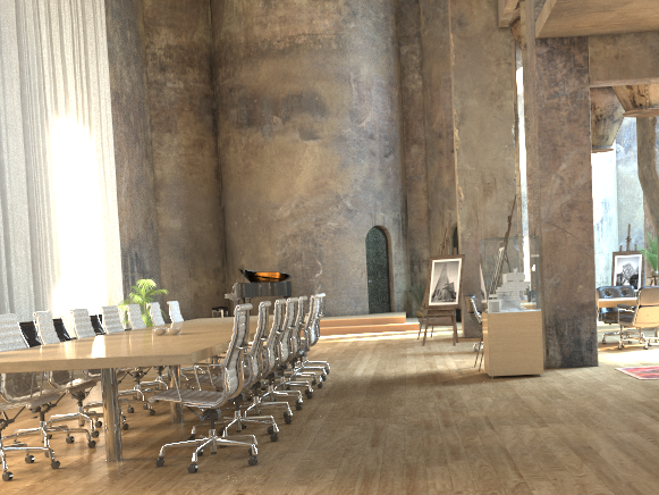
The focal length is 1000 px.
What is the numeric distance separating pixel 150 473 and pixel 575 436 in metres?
2.86

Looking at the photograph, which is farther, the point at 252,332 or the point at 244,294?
the point at 244,294

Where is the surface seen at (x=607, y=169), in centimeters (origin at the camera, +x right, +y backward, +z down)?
(721, -2601, -200)

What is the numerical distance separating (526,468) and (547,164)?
6.70 m

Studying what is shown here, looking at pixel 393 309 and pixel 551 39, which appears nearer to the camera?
pixel 551 39

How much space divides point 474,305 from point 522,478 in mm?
9347

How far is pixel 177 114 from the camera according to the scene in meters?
26.5

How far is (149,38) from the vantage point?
26264 mm

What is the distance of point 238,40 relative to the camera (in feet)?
86.4

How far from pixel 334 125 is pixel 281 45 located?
2.35m

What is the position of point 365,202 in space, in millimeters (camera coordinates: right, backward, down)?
(939, -25849, -1125)

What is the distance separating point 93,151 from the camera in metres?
20.5

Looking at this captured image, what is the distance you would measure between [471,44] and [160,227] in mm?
10535

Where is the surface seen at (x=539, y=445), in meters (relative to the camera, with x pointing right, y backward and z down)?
(1.37, -6.39, 1.29)

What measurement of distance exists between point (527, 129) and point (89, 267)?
29.5 ft

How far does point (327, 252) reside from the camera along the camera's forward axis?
2547cm

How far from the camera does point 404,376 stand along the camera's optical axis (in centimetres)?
1171

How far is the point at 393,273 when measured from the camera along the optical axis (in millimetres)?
26313

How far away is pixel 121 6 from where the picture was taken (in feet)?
79.6

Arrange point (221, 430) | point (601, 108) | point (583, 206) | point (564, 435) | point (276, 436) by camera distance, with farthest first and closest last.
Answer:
point (601, 108) > point (583, 206) > point (221, 430) > point (276, 436) > point (564, 435)

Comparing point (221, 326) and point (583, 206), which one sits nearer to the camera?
point (221, 326)

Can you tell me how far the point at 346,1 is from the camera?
85.1 feet

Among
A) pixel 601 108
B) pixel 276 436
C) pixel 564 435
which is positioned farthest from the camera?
pixel 601 108
